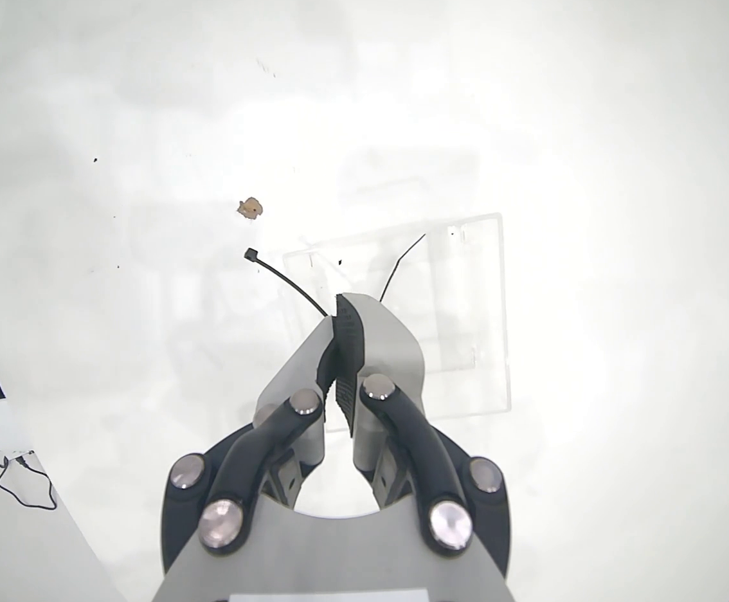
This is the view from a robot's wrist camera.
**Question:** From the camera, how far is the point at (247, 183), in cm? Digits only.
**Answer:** 16.4

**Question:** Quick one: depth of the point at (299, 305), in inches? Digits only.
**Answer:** 7.2

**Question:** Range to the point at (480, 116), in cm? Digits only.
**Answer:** 15.4

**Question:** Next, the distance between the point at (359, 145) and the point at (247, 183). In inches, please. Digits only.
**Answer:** 2.5

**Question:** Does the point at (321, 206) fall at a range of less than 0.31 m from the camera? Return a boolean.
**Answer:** True

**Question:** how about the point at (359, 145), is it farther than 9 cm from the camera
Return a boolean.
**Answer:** True

